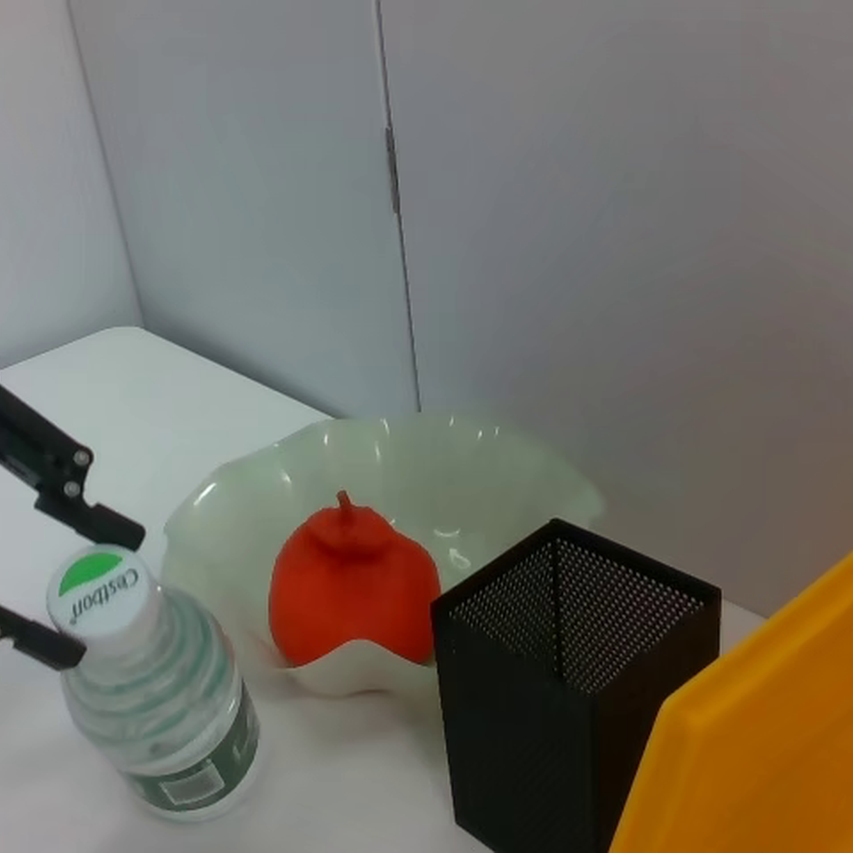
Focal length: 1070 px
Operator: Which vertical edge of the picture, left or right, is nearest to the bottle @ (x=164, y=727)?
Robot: Left.
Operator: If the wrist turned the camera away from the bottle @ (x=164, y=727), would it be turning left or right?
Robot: Right.
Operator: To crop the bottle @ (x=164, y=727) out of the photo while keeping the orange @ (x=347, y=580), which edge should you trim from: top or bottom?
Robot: Bottom.
